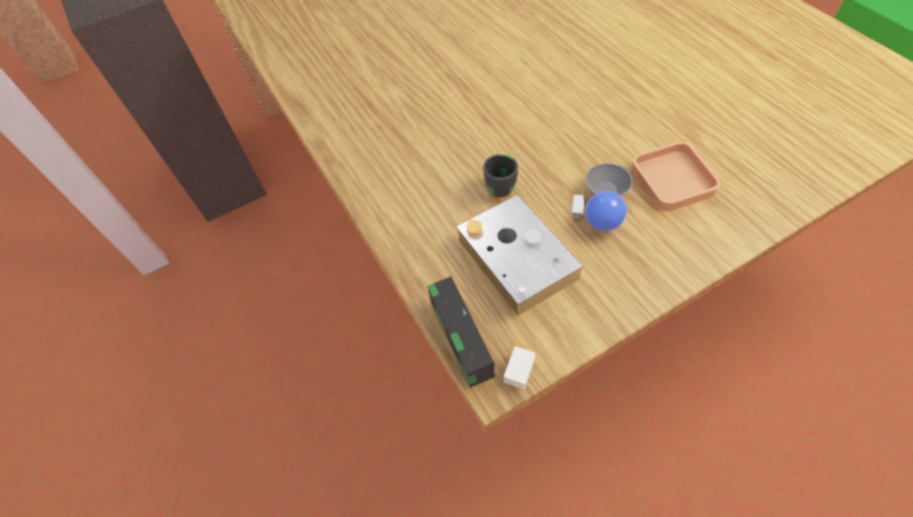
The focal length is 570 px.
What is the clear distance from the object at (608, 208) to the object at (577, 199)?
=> approx. 0.012 meters
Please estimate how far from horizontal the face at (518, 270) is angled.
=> approx. 0°
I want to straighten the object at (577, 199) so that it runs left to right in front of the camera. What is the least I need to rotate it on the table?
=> approx. 79°
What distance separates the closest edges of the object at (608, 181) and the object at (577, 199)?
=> approx. 0.016 meters
